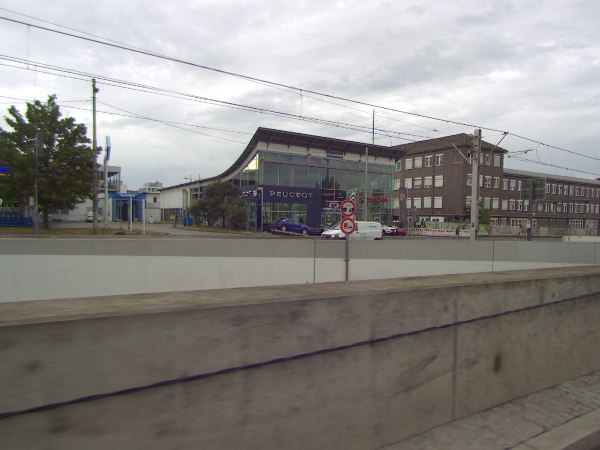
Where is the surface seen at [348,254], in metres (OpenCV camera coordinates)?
(1.75, 1.05, 14.21)

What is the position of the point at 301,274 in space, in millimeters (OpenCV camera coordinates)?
(43, 1606, 13221)

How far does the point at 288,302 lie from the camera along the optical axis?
12603mm

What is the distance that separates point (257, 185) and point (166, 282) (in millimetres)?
33336

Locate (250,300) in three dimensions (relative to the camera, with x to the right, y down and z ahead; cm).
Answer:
(-157, 231, 1222)

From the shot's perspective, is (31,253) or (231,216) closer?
(31,253)

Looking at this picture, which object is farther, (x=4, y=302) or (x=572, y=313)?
(x=4, y=302)

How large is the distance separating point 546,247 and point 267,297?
677 inches

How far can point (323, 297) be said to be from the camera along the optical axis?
1371 cm

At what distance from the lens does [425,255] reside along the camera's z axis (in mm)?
16558

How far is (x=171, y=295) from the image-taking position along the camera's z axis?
35.8 ft

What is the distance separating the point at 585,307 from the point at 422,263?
1277cm

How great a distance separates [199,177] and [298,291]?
52.1m

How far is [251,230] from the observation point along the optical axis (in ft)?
134

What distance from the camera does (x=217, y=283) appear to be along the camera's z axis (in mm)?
11637

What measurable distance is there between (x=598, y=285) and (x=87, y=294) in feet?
33.8

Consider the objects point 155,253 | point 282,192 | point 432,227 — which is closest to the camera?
point 155,253

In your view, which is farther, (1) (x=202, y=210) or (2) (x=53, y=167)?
(1) (x=202, y=210)

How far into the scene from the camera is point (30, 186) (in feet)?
93.2

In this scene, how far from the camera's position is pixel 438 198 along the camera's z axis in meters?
73.4

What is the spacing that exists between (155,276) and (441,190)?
228 ft

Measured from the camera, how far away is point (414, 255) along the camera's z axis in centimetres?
1616

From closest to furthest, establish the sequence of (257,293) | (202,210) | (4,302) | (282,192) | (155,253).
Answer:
(4,302) → (155,253) → (257,293) → (202,210) → (282,192)
